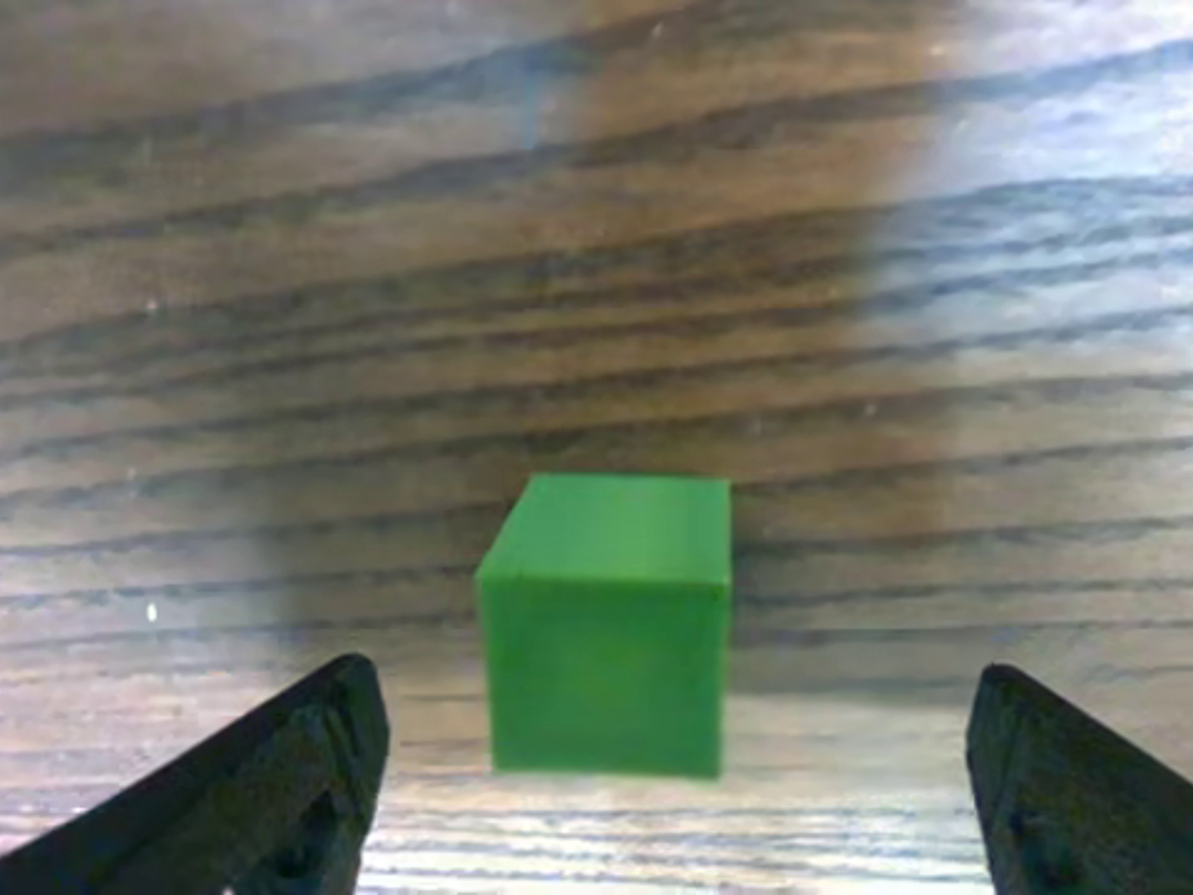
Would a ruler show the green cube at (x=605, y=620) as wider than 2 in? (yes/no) No
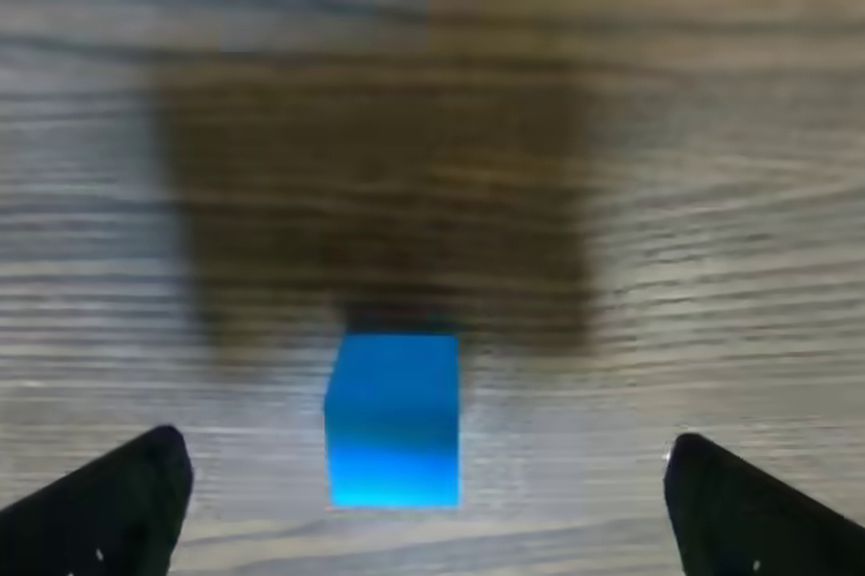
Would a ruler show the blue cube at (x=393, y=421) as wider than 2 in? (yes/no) No
